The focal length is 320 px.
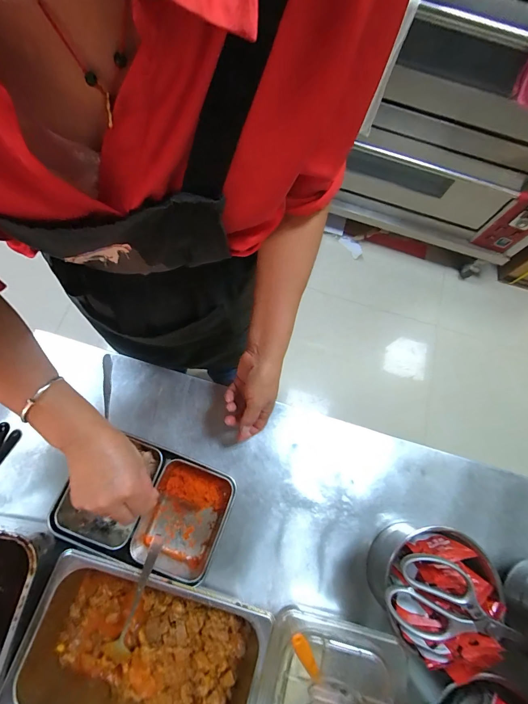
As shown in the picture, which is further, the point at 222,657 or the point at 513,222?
the point at 513,222

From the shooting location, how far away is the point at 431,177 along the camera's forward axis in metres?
1.351

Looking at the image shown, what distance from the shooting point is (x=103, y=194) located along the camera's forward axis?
24.0 cm

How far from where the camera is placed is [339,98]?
206 mm

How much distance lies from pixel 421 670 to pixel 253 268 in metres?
0.582

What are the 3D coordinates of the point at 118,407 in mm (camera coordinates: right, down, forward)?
(-235, 90, 522)

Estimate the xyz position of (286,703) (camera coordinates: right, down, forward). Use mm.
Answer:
(24, 387, 357)

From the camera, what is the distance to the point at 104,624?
0.414 meters

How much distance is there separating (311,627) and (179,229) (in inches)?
18.49

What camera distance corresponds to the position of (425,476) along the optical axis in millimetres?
543

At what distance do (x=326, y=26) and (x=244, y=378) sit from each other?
0.347 meters

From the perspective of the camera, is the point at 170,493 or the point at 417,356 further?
the point at 417,356

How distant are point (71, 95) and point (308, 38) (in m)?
0.138

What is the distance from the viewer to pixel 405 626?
38.9 cm

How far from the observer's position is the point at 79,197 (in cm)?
21.7

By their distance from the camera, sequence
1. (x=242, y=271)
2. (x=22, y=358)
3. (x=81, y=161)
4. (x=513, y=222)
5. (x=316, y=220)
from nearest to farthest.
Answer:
(x=81, y=161)
(x=22, y=358)
(x=316, y=220)
(x=242, y=271)
(x=513, y=222)

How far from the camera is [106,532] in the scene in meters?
0.458

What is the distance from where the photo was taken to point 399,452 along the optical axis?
544 mm

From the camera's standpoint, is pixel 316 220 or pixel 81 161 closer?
pixel 81 161

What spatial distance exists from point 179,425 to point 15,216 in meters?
0.371

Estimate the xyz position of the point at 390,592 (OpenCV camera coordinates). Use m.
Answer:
(0.155, 0.294, 0.396)

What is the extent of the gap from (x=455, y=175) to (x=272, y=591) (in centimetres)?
151.5

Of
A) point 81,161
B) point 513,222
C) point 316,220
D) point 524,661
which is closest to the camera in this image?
point 81,161
